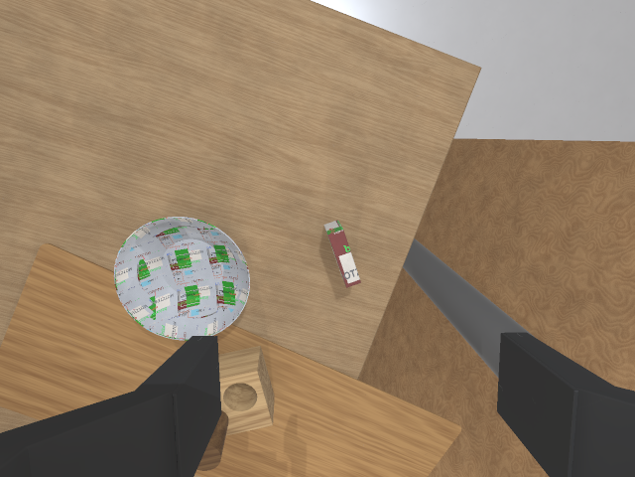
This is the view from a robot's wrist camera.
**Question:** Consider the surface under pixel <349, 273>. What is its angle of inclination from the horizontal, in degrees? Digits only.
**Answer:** 0

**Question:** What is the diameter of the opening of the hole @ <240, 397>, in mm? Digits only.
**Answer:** 44

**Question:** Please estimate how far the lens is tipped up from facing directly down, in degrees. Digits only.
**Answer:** 16

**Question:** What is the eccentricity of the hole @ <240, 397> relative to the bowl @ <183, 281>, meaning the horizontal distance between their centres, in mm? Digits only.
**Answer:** 172

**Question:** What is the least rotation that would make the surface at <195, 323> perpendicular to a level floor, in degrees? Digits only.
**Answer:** 40

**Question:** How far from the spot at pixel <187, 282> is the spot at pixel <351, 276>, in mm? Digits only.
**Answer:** 219

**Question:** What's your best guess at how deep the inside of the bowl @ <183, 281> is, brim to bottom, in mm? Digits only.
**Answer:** 45

